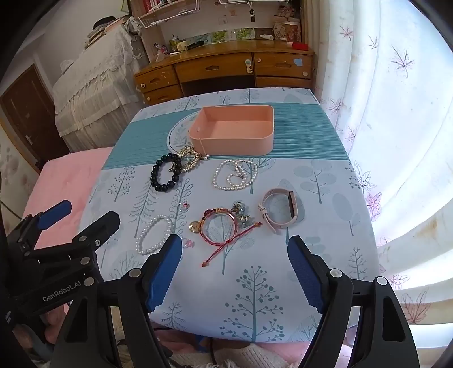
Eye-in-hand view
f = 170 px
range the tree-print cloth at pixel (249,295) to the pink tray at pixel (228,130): 350 mm
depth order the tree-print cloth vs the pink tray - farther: the pink tray
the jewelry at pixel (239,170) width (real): 82 mm
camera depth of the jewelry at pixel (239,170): 332 mm
